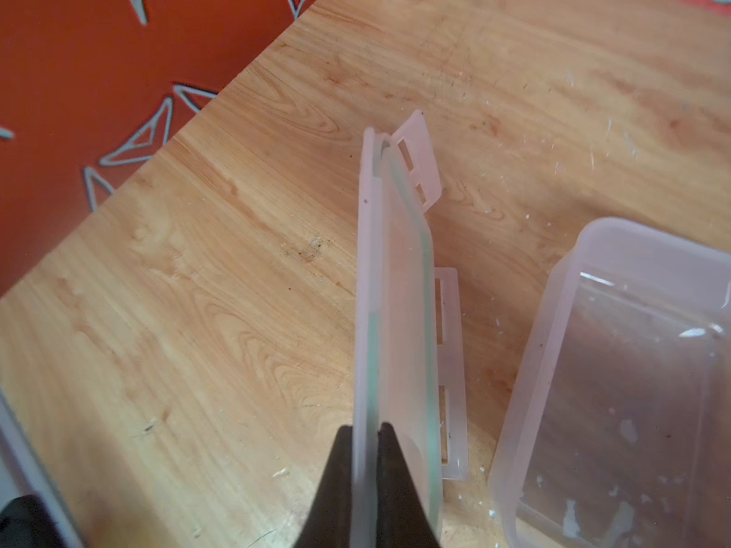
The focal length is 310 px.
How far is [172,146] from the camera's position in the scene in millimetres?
341

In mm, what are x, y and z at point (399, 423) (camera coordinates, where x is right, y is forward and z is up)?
(14, 129, -58)

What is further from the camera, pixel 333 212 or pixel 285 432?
pixel 333 212

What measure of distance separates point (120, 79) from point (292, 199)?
22.1 centimetres

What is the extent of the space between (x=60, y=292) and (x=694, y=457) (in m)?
0.525

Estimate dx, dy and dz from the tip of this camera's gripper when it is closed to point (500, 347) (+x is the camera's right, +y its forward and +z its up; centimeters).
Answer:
(10.2, 13.9, -0.3)

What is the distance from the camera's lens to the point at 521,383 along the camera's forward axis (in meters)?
0.222

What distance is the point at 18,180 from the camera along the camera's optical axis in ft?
0.970

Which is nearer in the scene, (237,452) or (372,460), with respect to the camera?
(372,460)

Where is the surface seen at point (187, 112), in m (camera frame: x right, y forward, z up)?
(-0.224, 0.383, 0.190)

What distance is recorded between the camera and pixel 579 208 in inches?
10.42

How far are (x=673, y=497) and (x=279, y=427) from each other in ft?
0.864

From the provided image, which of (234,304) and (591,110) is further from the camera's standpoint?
(591,110)

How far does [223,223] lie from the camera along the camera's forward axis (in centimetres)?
30.0

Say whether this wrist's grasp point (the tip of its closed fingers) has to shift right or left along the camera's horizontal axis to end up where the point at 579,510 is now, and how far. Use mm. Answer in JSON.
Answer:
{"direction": "right", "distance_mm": 136}

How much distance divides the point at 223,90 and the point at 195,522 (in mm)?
397

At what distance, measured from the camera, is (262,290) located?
273 mm

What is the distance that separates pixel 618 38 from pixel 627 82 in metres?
0.060

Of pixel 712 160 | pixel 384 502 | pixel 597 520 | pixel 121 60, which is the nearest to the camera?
pixel 384 502

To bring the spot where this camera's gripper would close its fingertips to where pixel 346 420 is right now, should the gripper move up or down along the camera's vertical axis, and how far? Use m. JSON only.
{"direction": "down", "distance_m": 0.053}

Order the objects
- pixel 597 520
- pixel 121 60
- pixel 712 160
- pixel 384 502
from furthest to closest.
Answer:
pixel 121 60
pixel 712 160
pixel 597 520
pixel 384 502

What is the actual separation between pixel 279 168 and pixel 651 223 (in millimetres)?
337

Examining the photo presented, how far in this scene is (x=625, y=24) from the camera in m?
0.325

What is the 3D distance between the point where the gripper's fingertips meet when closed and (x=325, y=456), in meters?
0.151

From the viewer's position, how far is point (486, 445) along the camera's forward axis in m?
0.216

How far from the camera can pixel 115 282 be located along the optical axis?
0.959 feet

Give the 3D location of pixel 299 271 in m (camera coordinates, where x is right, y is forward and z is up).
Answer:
(-0.060, 0.275, 0.003)
